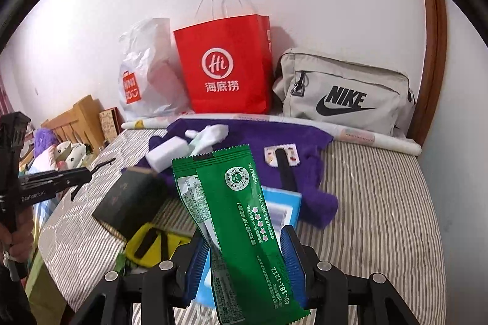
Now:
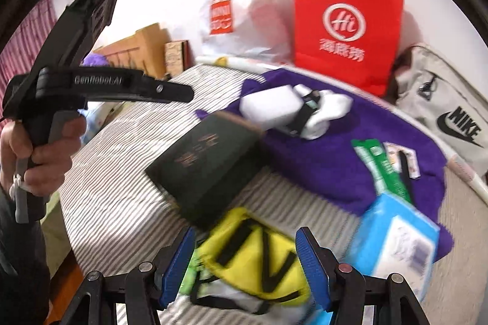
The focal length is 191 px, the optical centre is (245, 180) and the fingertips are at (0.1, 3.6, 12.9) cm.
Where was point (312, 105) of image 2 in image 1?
[194, 142]
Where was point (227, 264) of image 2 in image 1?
[143, 256]
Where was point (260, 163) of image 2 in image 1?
[161, 194]
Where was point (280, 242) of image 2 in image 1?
[171, 239]
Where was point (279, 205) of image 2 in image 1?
[178, 218]
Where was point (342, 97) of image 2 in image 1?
[216, 127]
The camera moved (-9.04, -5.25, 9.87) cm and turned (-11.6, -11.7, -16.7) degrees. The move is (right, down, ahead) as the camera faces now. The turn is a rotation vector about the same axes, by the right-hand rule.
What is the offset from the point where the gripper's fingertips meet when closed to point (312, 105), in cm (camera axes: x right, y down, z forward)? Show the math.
Match in image 1: (194, 142)
Lens distortion: too large to triangulate
Estimated depth: about 25.4 cm
Right of the camera: about 9.8 cm
Down from the camera: about -11.1 cm
From the fingertips = (right, down, depth) - fingertips = (9.8, -11.1, 25.4) - (0.1, 3.6, 12.9) = (9.7, -14.7, 12.5) cm
If I closed now, would that point be between the fingertips? no
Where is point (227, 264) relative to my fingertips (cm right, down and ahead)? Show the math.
Match in image 1: (143, 256)
Lens distortion: significant, but it mostly cancels in the depth
With the camera's turn undone = (143, 256) rotated by (11.6, 11.7, 16.7) degrees = (182, 187)
Disparity in y = 187 - 264 = -77 px
Pixels from centre = 187 - 180 = 7 px
Depth = (focal length * move down - pixels from centre * move ahead) / disparity = (191 * (-5.25) - 7 * 9.87) / (-77) = (-1002.75 - 69.09) / (-77) = -1071.84 / (-77) = 13.9 cm
Right of the camera: about -1.4 cm
Down from the camera: about 6.5 cm
From the fingertips = (right, down, depth) - fingertips = (-1.4, 6.5, 13.9) - (0.1, 3.6, 12.9) = (-1.5, 2.9, 1.0) cm
If I closed now, would that point be between the fingertips? no
